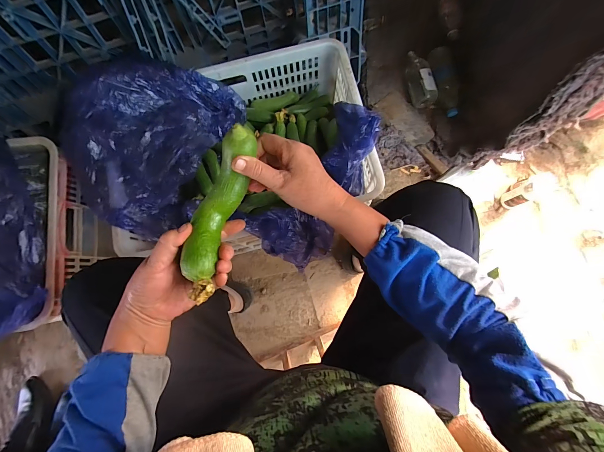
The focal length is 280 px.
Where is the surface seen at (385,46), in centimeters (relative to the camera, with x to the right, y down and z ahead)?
(28.0, -60.1, 94.0)

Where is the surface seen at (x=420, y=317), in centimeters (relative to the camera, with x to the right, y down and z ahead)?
(13.5, 10.5, 32.2)

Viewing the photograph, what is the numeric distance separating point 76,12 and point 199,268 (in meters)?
0.821

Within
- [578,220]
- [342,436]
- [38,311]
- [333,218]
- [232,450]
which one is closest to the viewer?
[232,450]

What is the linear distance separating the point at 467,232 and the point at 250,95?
2.165 ft

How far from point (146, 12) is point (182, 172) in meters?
0.430

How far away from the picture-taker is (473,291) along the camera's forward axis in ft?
0.953

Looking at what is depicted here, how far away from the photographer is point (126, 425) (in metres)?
0.286

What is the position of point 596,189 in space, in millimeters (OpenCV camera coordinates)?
(882, -108, 845)

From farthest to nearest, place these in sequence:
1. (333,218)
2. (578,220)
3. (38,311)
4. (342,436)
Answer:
(578,220) > (38,311) > (333,218) > (342,436)

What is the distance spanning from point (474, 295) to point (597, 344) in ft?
3.046

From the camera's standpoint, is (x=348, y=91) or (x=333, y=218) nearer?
(x=333, y=218)

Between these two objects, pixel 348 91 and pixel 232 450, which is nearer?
pixel 232 450

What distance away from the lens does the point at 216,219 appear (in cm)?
34.6

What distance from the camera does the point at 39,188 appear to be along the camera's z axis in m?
0.633

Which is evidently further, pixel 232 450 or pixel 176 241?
pixel 176 241

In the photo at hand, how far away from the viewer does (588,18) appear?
0.502m

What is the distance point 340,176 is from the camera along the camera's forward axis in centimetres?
65.0

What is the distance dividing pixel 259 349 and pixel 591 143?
3.932 ft

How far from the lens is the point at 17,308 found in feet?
1.714

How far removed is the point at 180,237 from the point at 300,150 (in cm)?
17.1

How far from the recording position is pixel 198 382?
41.6cm

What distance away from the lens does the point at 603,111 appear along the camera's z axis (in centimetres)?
83.8
